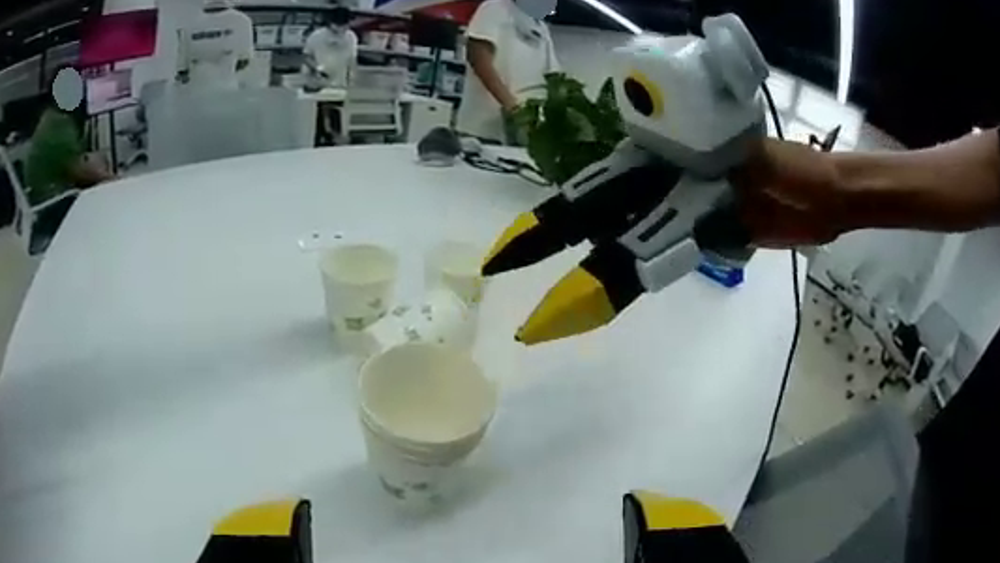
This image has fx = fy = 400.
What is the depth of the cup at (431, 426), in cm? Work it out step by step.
Physical span ~ 6.6 cm
Edges: (363, 426), (486, 426)
Apparent span = 486 - 363 = 123 px
Distance from the camera = focal length * physical span / apparent span = 400 * 6.6 / 123 = 21.5 cm
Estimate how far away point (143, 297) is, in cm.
37.8
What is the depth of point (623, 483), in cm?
30.2
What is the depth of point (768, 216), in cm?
18.8
